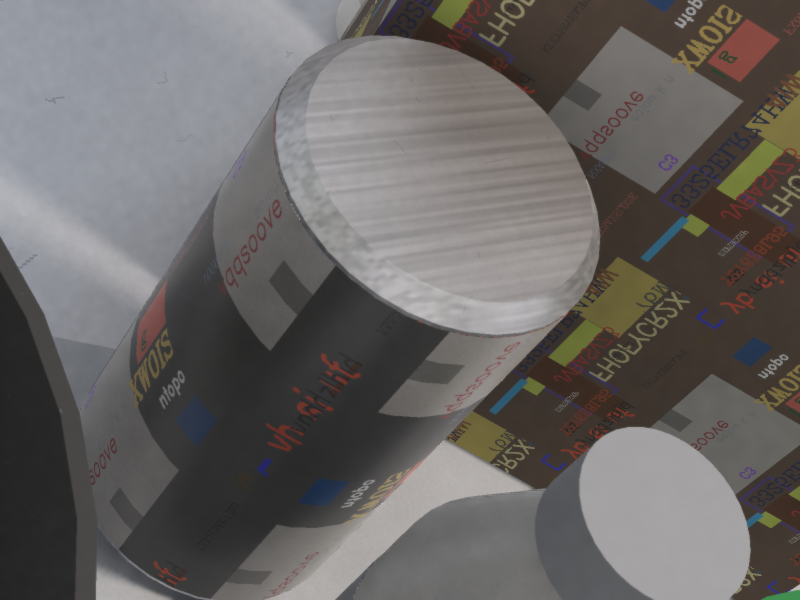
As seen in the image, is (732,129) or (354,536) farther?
(354,536)

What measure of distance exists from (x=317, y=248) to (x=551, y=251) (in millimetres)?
45

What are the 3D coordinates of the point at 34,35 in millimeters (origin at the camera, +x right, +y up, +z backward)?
(-94, 68, -452)

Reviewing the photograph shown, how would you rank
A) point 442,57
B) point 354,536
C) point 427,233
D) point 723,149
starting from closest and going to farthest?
point 427,233
point 442,57
point 723,149
point 354,536

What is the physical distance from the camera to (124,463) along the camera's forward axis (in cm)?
36.2

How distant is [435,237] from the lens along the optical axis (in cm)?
30.2

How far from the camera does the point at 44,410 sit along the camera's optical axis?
26.2cm

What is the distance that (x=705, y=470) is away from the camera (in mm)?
269

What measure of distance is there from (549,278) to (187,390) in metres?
0.08

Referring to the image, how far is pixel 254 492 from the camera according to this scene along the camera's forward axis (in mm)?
344

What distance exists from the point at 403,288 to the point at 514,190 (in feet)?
0.12

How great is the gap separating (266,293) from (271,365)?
1.5 cm

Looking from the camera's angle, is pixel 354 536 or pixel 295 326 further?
pixel 354 536

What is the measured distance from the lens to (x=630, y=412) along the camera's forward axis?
0.41 metres

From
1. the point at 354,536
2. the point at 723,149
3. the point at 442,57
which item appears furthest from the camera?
the point at 354,536

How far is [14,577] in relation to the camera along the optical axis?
0.27m

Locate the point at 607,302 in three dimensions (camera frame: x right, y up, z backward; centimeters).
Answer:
(4.6, -0.1, -39.0)

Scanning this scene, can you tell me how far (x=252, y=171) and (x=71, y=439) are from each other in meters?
0.07

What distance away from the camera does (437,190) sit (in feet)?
1.01

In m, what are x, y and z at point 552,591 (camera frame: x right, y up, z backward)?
(0.023, -0.044, -0.263)

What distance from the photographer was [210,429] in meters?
0.34

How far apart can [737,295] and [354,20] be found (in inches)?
4.58

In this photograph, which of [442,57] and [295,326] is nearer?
[295,326]
